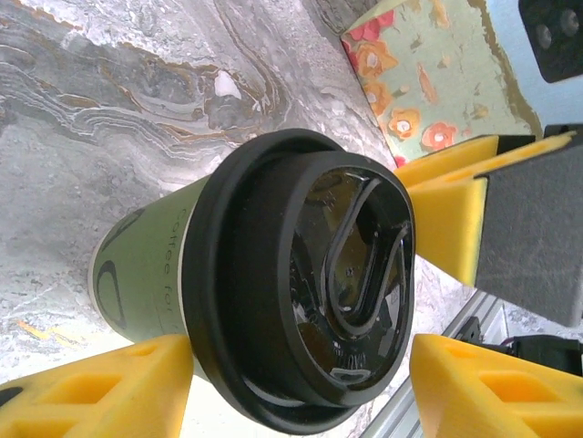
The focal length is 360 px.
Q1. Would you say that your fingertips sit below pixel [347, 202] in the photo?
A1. yes

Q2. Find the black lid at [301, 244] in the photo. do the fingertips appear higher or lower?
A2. lower

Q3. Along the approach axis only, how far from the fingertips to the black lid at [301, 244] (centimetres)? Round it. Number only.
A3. 1

